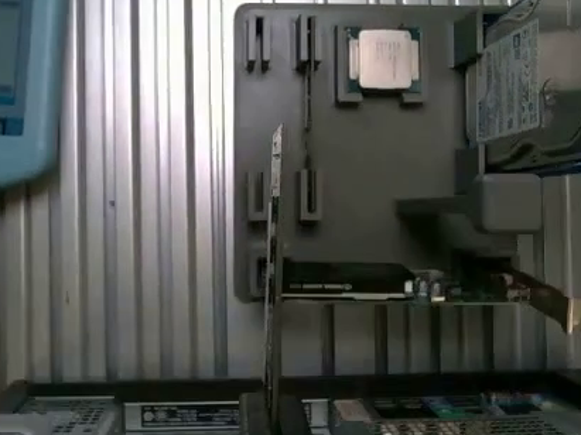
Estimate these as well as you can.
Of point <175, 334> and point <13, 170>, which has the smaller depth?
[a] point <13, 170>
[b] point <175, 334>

[a] point <13, 170>

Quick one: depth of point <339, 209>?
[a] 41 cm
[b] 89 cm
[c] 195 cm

[a] 41 cm

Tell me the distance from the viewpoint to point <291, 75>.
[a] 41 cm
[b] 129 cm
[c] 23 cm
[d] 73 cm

[a] 41 cm

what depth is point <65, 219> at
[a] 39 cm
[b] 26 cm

[a] 39 cm

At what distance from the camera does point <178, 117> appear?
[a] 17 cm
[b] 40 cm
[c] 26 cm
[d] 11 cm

[b] 40 cm

